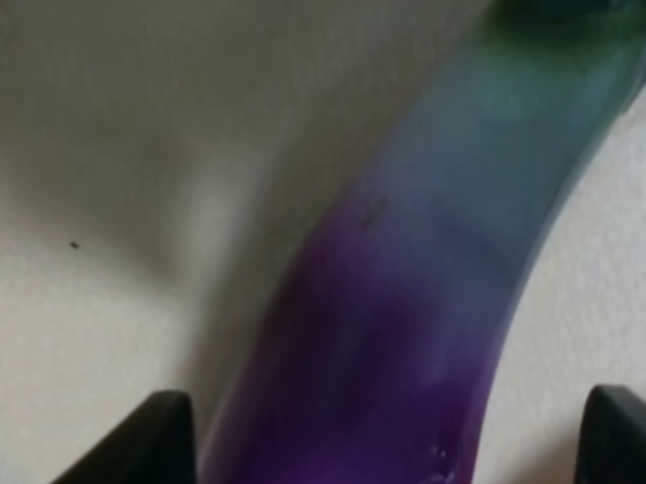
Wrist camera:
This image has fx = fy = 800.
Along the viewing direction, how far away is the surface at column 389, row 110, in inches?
5.0 in
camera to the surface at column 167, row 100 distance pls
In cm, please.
12.8 cm
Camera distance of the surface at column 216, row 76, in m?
0.126 m
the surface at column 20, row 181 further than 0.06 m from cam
yep
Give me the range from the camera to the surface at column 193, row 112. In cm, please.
12.9 cm
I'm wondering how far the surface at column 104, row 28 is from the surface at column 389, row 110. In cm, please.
4.5 cm
